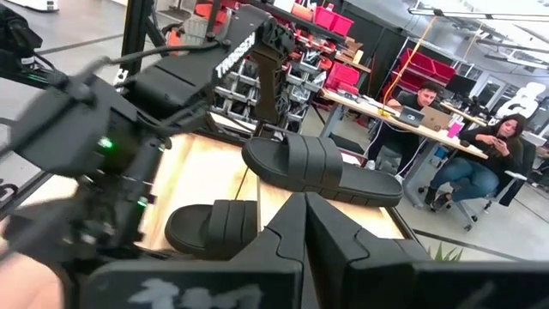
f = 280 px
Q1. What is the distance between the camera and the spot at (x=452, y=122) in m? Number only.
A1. 2.58

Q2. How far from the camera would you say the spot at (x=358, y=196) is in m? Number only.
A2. 0.38

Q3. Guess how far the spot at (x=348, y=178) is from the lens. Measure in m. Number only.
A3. 0.40

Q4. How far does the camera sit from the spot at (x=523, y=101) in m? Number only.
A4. 2.87

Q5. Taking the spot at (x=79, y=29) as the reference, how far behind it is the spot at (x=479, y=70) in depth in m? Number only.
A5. 0.88

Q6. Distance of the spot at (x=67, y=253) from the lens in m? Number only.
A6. 0.21

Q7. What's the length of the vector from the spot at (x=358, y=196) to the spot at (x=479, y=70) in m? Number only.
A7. 4.99

